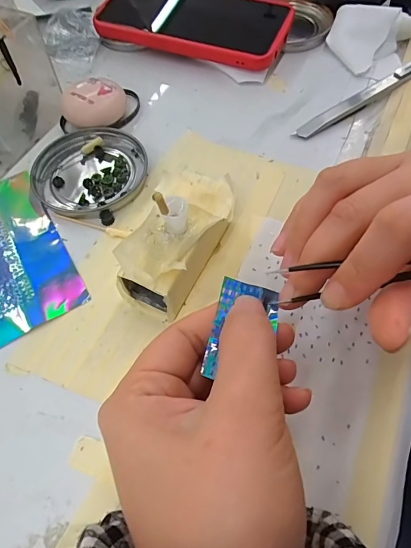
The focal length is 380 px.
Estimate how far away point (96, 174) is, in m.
0.263
